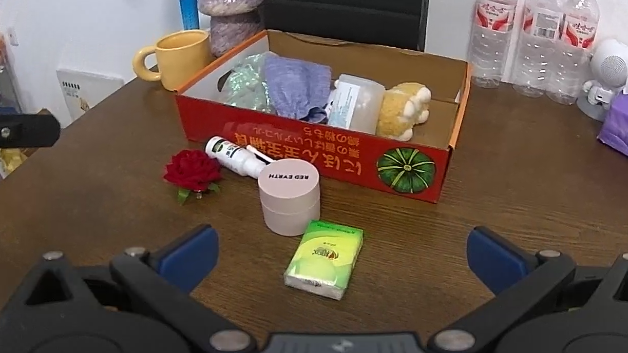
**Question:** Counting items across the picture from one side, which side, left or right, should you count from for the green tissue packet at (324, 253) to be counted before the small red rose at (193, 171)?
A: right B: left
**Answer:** A

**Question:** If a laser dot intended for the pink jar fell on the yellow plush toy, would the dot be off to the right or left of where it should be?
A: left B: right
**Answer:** B

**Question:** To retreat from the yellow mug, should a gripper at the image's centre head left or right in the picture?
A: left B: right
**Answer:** B

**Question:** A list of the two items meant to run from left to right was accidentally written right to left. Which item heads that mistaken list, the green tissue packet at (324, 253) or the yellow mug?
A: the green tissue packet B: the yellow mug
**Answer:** A

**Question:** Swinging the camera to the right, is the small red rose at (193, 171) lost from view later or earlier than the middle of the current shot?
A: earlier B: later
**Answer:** A

